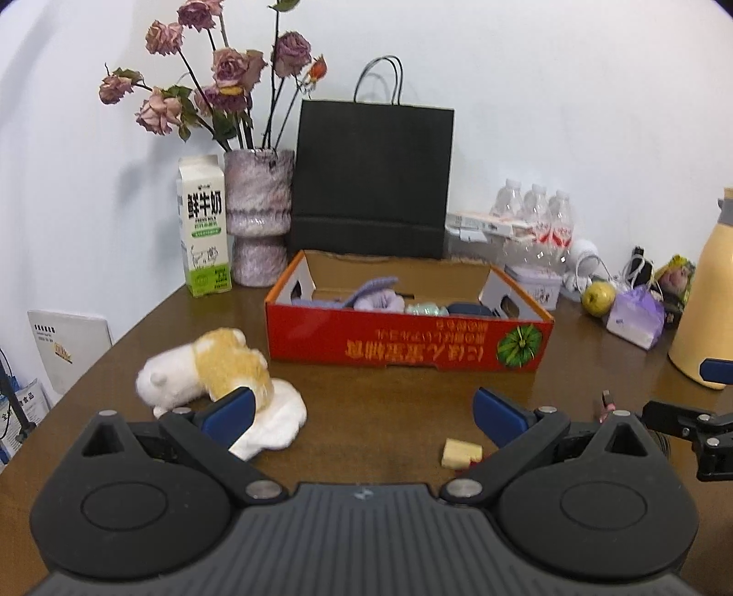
distance camera the red cardboard box at (x=403, y=342)
In cm, please. A rough figure will do. Answer in a sentence. -> The red cardboard box at (x=403, y=342) appears at a camera distance of 36cm.
What's farther from the viewpoint: the black paper bag at (x=374, y=179) or the small yellow block at (x=461, y=453)? Answer in a sentence. -> Between the black paper bag at (x=374, y=179) and the small yellow block at (x=461, y=453), the greater distance from the camera belongs to the black paper bag.
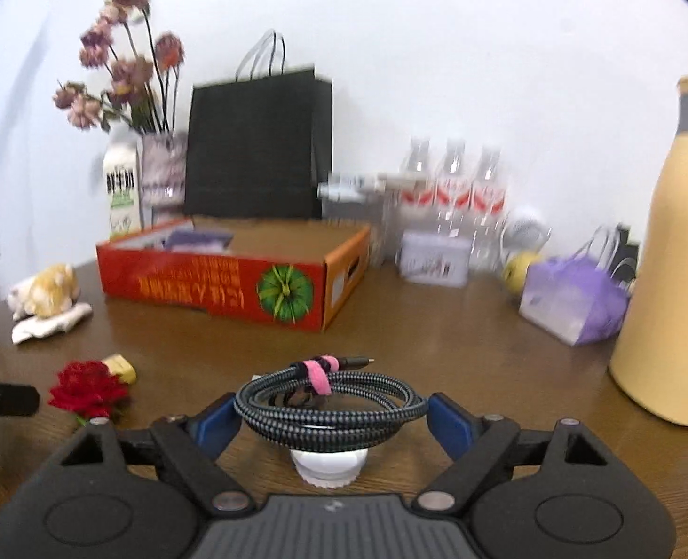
distance camera point (x=356, y=99)
In cm, please. A rough figure will do. Answer in a sentence. -> Point (x=356, y=99) appears at a camera distance of 58cm.
What's farther from the viewpoint: point (x=536, y=102) or the white bottle cap at (x=329, y=466)? Answer in a sentence. -> Between point (x=536, y=102) and the white bottle cap at (x=329, y=466), the greater distance from the camera belongs to point (x=536, y=102).
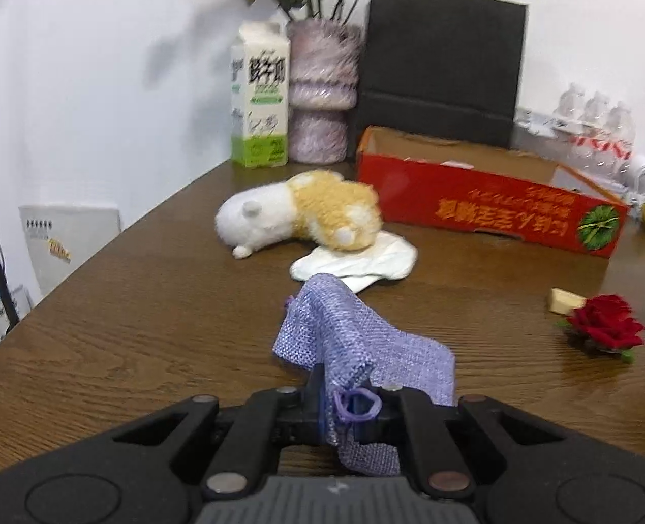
distance camera the purple pouch at (x=362, y=342)
In cm, please. A rough figure will do. Answer in a sentence. -> The purple pouch at (x=362, y=342) appears at a camera distance of 13cm.
What's farther from the viewpoint: the white cloth at (x=357, y=260) or the bench at (x=138, y=337)? Answer in a sentence. -> Between the white cloth at (x=357, y=260) and the bench at (x=138, y=337), the greater distance from the camera belongs to the white cloth.
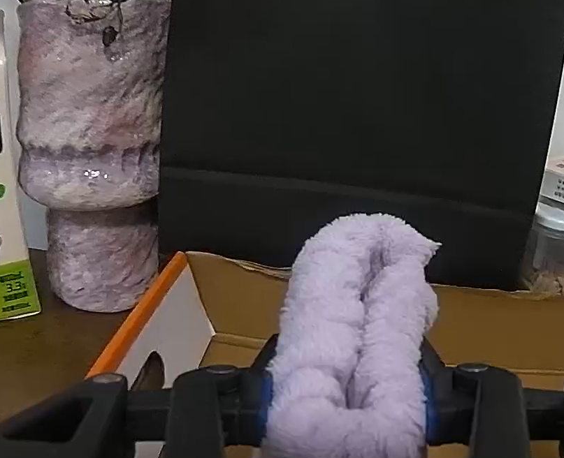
distance camera the black paper bag at (x=371, y=66)
In cm, please. A rough figure will do. Answer in a sentence. -> The black paper bag at (x=371, y=66) appears at a camera distance of 30cm.
What's farther from the viewpoint: the folded fluffy lilac cloth at (x=358, y=331) or the open cardboard box at (x=490, y=322)? Answer in a sentence. -> Between the folded fluffy lilac cloth at (x=358, y=331) and the open cardboard box at (x=490, y=322), the greater distance from the camera belongs to the open cardboard box.
